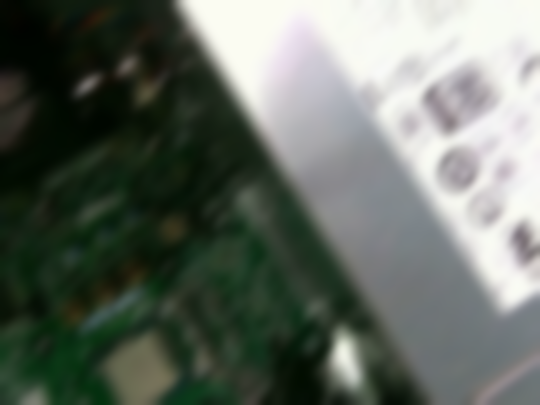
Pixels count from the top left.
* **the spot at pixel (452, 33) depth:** 7 cm
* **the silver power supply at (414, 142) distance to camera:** 7 cm
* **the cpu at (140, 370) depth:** 19 cm
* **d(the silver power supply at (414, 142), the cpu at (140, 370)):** 18 cm
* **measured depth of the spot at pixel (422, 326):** 6 cm
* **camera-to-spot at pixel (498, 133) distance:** 7 cm
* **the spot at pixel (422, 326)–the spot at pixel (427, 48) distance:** 5 cm
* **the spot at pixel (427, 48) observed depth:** 7 cm
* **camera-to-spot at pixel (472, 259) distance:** 7 cm
